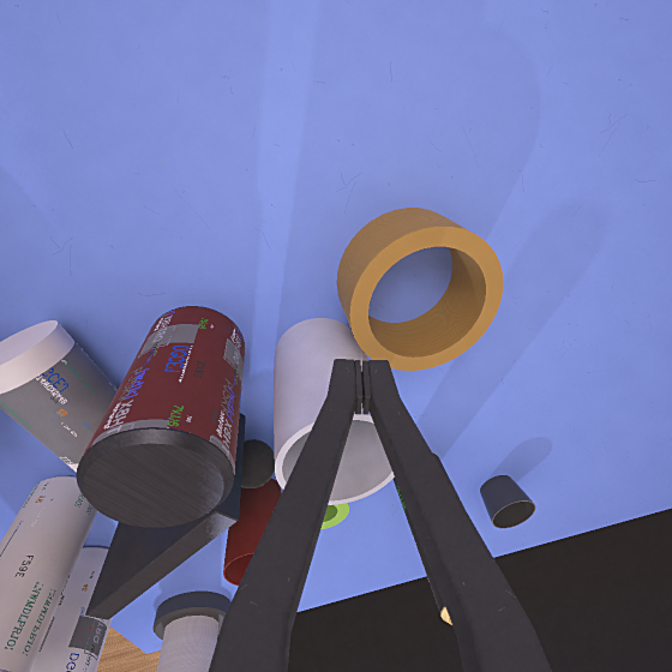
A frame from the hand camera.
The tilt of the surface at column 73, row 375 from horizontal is 69°.
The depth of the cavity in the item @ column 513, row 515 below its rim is 33 mm.
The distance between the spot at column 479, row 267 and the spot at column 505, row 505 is 295 mm.
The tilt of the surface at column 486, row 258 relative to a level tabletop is 0°.
